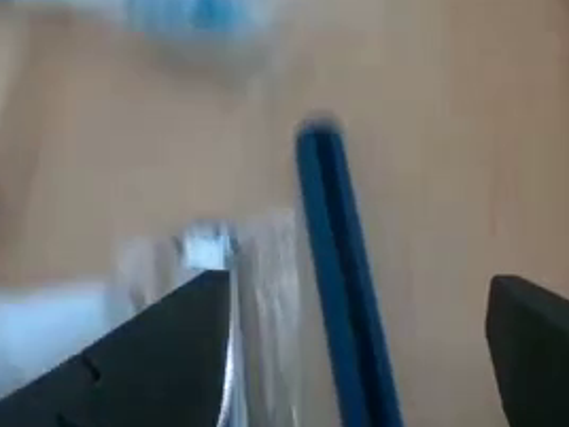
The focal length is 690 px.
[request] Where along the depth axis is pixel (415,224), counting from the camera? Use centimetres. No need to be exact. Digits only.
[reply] 14
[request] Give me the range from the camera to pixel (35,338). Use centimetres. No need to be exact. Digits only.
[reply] 12
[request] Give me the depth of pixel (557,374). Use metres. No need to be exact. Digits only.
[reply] 0.08
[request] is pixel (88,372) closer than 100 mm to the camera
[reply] yes
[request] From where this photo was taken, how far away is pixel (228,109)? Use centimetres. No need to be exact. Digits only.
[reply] 16
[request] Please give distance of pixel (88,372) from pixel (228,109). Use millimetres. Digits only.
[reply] 98
